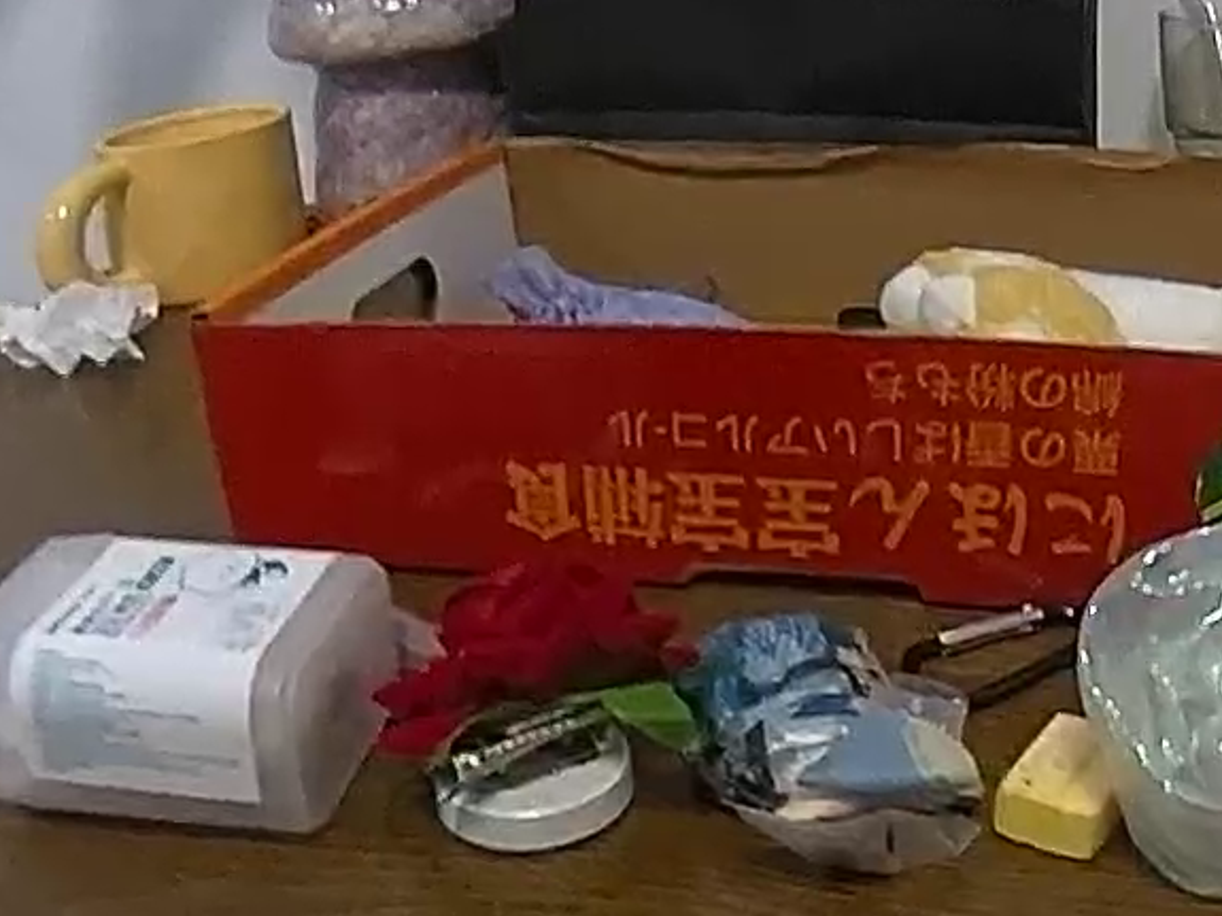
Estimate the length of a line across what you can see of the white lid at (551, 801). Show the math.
Real size ≈ 3.8 cm
Edges: (455, 837), (632, 772)
Apparent size = √((632 - 455)² + (837 - 772)²) = 189 px
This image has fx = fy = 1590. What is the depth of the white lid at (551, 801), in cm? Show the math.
Distance from the camera = focal length · real size / apparent size = 1590 · 3.8 / 189 = 32.0 cm
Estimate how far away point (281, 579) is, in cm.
32.5
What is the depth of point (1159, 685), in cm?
27.3
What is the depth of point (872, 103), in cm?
65.1
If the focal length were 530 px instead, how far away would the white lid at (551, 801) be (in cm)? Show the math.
Distance from the camera = focal length · real size / apparent size = 530 · 3.8 / 189 = 10.7 cm
